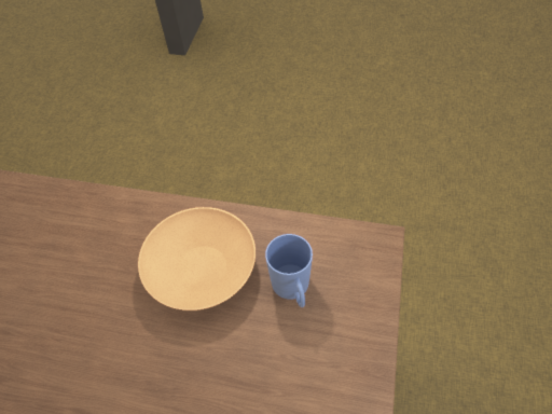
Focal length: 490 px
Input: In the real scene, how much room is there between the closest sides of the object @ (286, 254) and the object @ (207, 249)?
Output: 3.1cm.
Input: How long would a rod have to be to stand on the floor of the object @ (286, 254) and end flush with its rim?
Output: 11.5cm.
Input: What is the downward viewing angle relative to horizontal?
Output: 54 degrees.
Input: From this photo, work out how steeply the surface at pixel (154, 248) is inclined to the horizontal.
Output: 45 degrees.
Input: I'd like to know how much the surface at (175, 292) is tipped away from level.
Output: 34 degrees.
